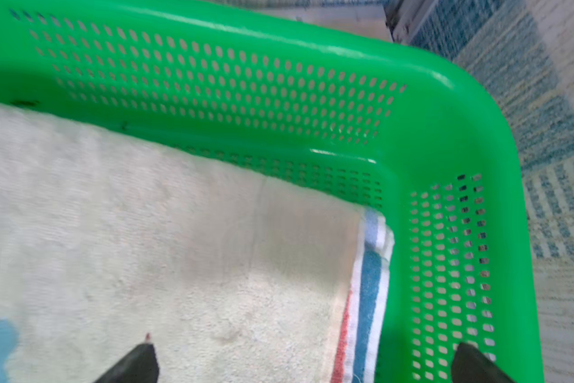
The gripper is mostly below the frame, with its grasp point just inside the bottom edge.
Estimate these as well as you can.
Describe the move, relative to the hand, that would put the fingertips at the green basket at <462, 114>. 10.6 cm to the right / 4.1 cm up / 13.7 cm forward
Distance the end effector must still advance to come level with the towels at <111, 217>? 8.1 cm
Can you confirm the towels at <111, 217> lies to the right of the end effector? no
